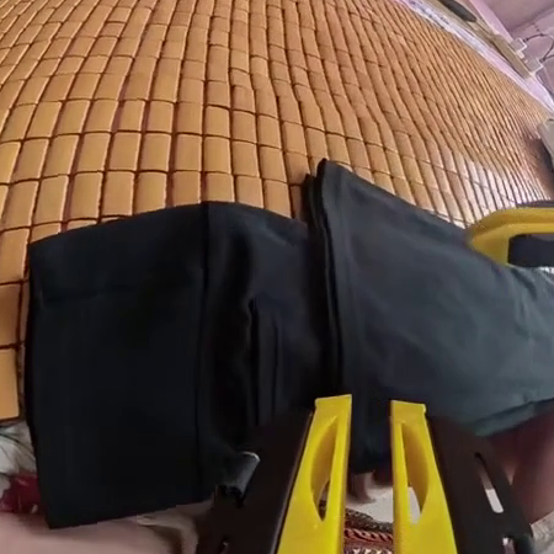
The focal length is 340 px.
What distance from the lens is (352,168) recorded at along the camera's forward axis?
372mm

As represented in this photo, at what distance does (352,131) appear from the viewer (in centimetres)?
40.0

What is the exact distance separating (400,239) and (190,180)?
0.195 meters

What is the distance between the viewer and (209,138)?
0.315m

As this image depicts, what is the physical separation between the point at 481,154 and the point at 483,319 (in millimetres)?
358

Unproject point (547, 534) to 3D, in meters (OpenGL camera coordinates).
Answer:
(0.280, -0.258, -0.212)

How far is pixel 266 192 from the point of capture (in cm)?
31.1

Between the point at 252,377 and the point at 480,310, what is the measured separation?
0.829 feet

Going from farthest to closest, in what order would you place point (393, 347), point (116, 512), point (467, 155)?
point (467, 155) > point (393, 347) > point (116, 512)

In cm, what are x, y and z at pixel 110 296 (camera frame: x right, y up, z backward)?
(-10.7, -0.6, -21.8)

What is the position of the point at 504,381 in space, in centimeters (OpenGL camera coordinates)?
(24.4, -10.1, -30.6)

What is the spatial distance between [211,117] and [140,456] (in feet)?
0.947

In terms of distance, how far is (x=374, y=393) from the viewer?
0.247 metres

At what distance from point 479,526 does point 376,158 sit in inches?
15.72

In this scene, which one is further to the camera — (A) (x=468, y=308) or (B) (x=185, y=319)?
(A) (x=468, y=308)

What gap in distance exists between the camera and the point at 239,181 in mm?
305

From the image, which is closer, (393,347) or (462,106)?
(393,347)

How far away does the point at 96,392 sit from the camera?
0.192m

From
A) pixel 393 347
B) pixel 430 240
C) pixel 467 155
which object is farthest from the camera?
pixel 467 155

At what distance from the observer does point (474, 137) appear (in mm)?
550

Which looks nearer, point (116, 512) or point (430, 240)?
point (116, 512)

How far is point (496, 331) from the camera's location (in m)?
0.322

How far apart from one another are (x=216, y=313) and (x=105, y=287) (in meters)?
0.075
